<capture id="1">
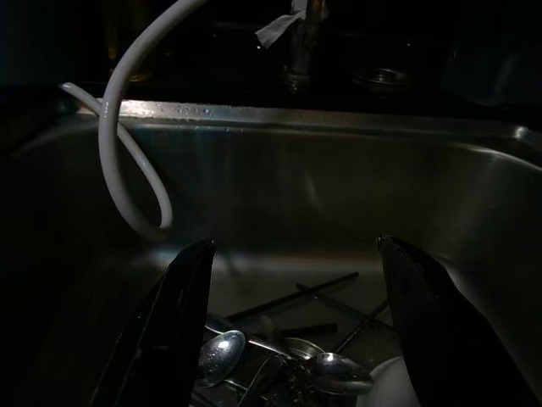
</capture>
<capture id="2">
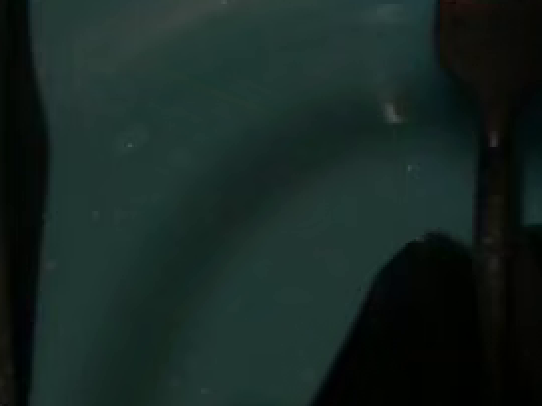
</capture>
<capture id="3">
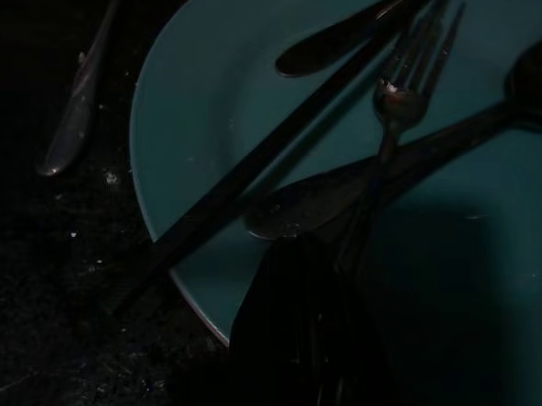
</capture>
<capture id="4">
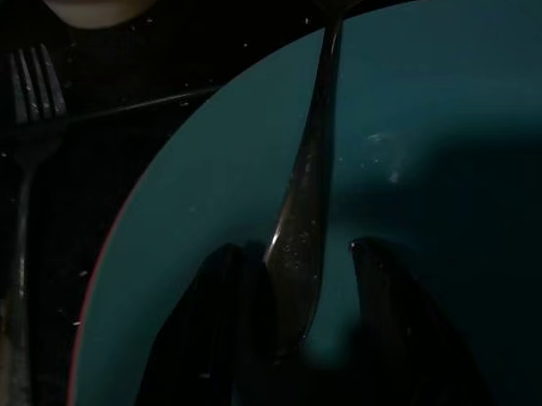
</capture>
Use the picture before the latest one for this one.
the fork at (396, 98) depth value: 14 centimeters
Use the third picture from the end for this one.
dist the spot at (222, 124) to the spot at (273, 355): 4 centimeters
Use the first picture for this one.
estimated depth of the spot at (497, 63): 37 centimeters
